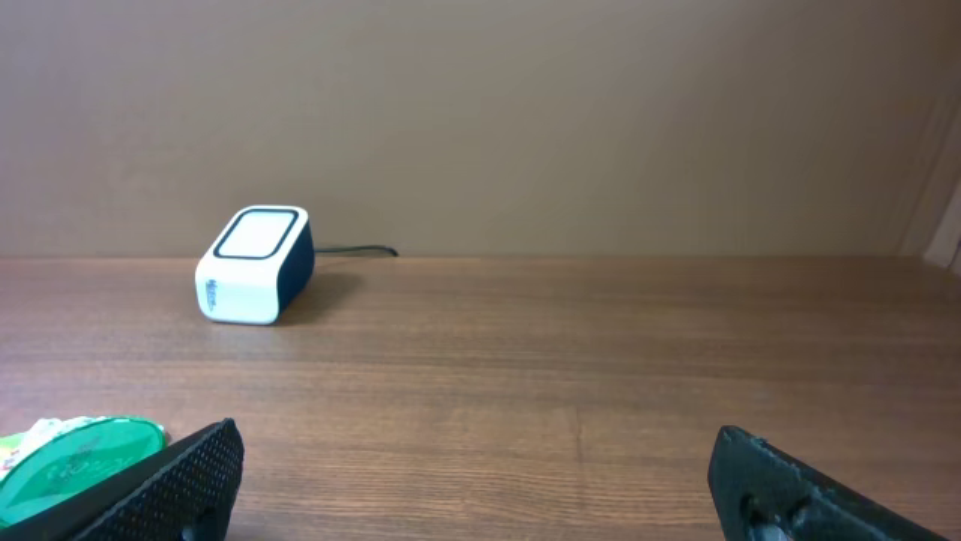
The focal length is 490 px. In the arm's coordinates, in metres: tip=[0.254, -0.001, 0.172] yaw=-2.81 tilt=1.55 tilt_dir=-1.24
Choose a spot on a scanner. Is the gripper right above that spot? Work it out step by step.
Scanner: at (256, 263)
Spot straight below the gripper: below the picture
Offset right in the picture ≈ -0.221 m
Offset up in the picture ≈ 0.365 m
Picture right, in the arm's axes = (cos(yaw), sin(yaw)) = (cos(-2.81), sin(-2.81)) = (-0.946, -0.326)
Picture up, in the arm's axes = (-sin(yaw), cos(yaw)) = (0.326, -0.946)
Move = offset right × picture right + offset up × picture up = -0.221 × (-0.946, -0.326) + 0.365 × (0.326, -0.946) = (0.328, -0.273) m
New position = tip + move = (0.254, -0.001) + (0.328, -0.273) = (0.582, -0.274) m
Distance to move = √(0.328² + (-0.273)²) = 0.427 m
Lined up (within 0.02 m)? 0.427 ≥ 0.02, so no
